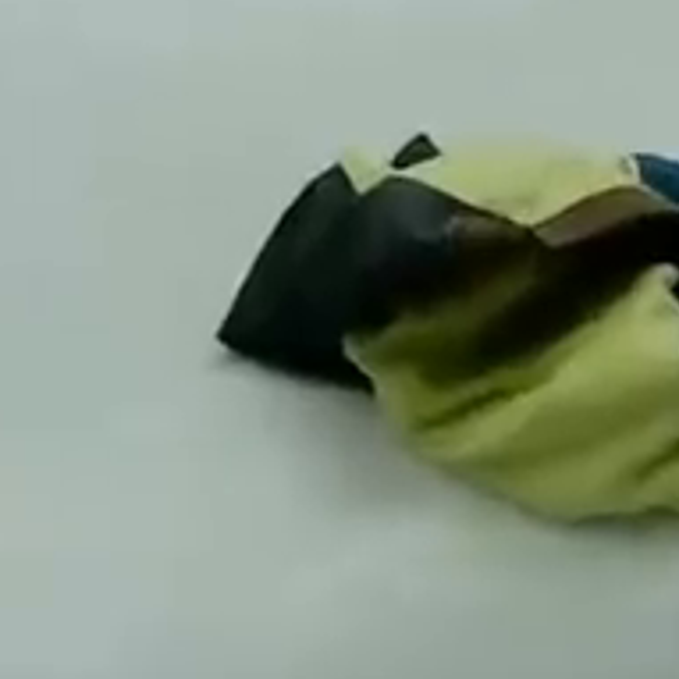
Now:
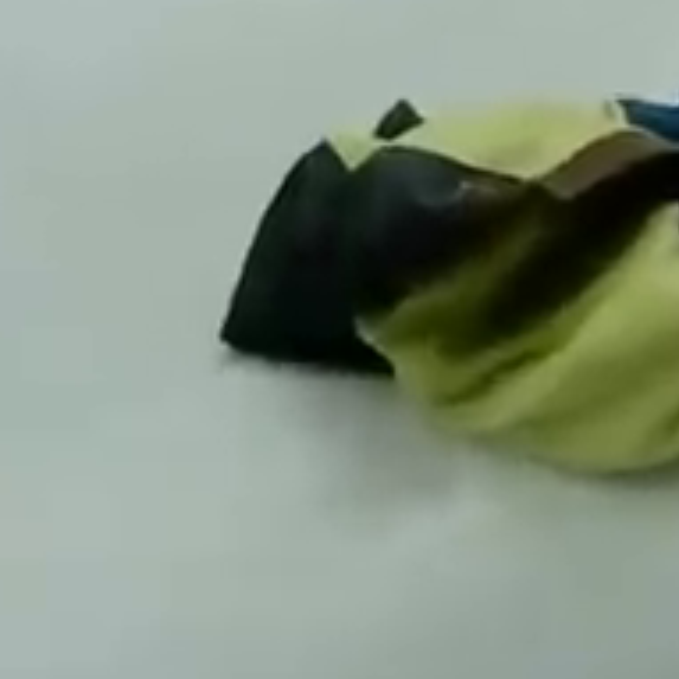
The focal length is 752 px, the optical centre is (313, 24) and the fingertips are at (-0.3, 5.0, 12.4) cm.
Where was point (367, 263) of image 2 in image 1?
[364, 285]
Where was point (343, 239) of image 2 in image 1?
[344, 259]
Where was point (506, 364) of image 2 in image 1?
[481, 397]
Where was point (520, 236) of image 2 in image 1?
[512, 277]
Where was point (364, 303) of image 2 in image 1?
[354, 323]
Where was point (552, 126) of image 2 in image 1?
[559, 175]
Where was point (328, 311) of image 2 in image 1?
[324, 325]
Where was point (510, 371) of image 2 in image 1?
[482, 405]
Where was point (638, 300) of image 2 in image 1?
[615, 354]
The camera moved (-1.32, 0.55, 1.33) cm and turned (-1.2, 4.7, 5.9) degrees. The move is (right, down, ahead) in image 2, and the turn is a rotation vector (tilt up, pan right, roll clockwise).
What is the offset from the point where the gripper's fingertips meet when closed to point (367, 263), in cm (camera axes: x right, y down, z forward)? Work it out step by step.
In image 1: (364, 285)
Lens distortion: small
With the camera's turn undone = (364, 285) rotated by (1.2, -4.7, -5.9) degrees = (328, 263)
Disparity in x = 328 - 367 = -39 px
Pixels from centre = 328 - 313 = 15 px
Depth = (focal length * move right - pixels from centre * move ahead) / disparity = (752 * (-1.32) - 15 * 1.33) / (-39) = (-992.64 - 19.95) / (-39) = -1012.59 / (-39) = 26.0 cm
Right of the camera ≈ 1.9 cm
Down from the camera ≈ 8.6 cm
From the fingertips = (right, down, depth) - fingertips = (1.9, 8.6, 26.0) - (-0.3, 5.0, 12.4) = (2.2, 3.6, 13.6) cm
Would closing now pinch that exact spot? no
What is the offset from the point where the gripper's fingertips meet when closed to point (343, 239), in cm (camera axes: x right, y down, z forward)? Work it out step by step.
In image 1: (344, 259)
Lens distortion: small
With the camera's turn undone = (344, 259) rotated by (1.2, -4.7, -5.9) degrees = (305, 240)
Disparity in x = 305 - 343 = -38 px
Pixels from centre = 305 - 313 = -8 px
Depth = (focal length * move right - pixels from centre * move ahead) / disparity = (752 * (-1.32) - (-8) * 1.33) / (-38) = (-992.64 - (-10.64)) / (-38) = -982 / (-38) = 25.8 cm
Right of the camera ≈ 1.1 cm
Down from the camera ≈ 7.6 cm
From the fingertips = (right, down, depth) - fingertips = (1.1, 7.6, 25.8) - (-0.3, 5.0, 12.4) = (1.4, 2.6, 13.4) cm
Would closing now pinch that exact spot? no
